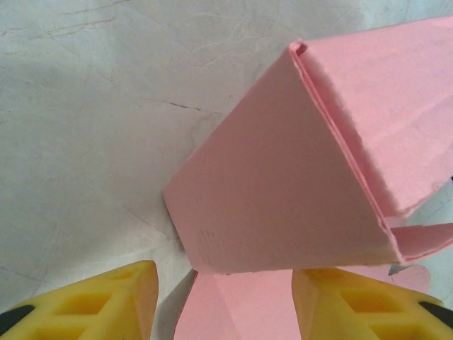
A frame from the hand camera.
Q1. How far is the pink card at (310, 178) displaced sideways from the gripper fingers? Use inches. Just the number. Positive means right.
A1. 0.7

Q2. Need the vertical delta between the gripper's pointing axis and the pink card at (310, 178) in end-effector coordinates. Use inches. Just the number. Use signs: + is down.
A2. -1.7

